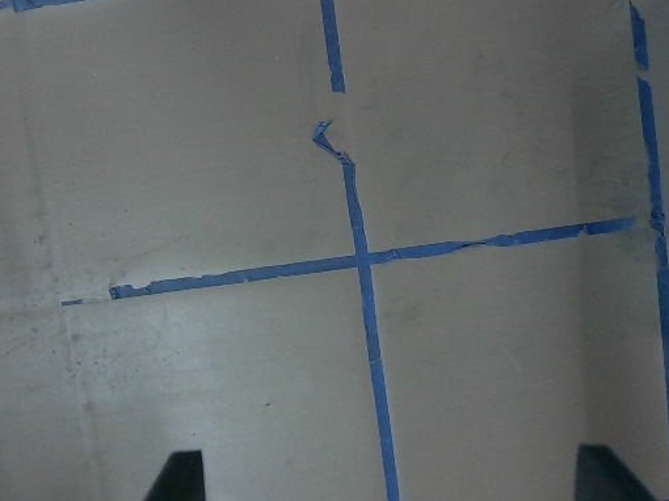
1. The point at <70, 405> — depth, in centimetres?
52.0 cm.
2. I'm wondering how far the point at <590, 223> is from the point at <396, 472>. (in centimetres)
26.1 cm.
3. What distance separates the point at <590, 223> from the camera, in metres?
0.483 m.
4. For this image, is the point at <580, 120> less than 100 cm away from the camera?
Yes.
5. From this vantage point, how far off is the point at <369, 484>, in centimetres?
51.7 cm.
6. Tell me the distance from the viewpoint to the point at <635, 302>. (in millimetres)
489 mm.
